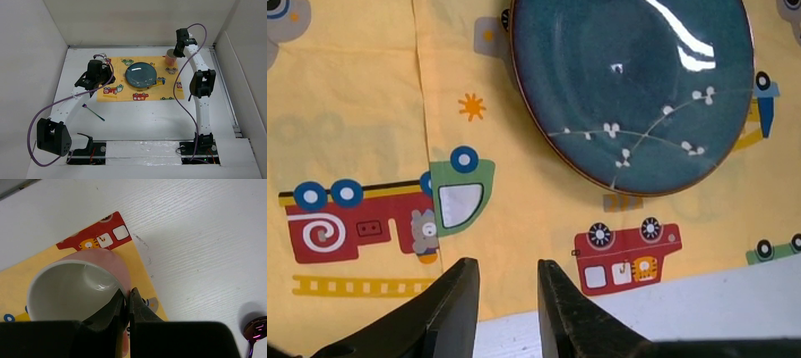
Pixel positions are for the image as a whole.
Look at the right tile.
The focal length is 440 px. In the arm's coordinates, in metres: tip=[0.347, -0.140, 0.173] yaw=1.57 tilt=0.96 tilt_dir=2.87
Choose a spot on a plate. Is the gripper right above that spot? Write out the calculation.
Plate: at (632, 59)
Going straight down, the gripper lands at: (430, 249)
Error right in the image ≈ 0.155 m
Error up in the image ≈ 0.143 m
Image right, in the arm's axes = (cos(yaw), sin(yaw)) = (cos(1.57), sin(1.57)) = (0.001, 1.000)
Image up, in the arm's axes = (-sin(yaw), cos(yaw)) = (-1.000, 0.001)
Move = error right × image right + error up × image up = 0.155 × (0.001, 1.000) + 0.143 × (-1.000, 0.001) = (-0.143, 0.155) m
New position = tip + move = (0.347, -0.140) + (-0.143, 0.155) = (0.204, 0.015) m
Length of the move = √((-0.143)² + 0.155²) = 0.211 m
Lined up (within 0.02 m)? 0.211 ≥ 0.02, so no
